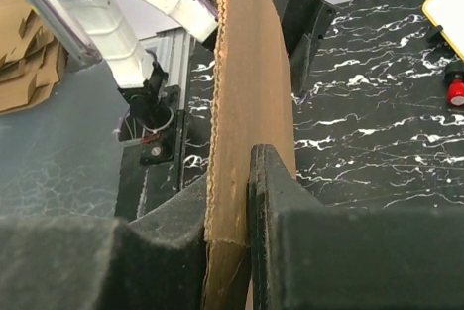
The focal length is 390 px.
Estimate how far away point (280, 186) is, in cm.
9.3
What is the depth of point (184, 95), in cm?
85.9
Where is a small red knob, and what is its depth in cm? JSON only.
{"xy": [458, 89], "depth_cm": 66.5}
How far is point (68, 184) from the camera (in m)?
0.772
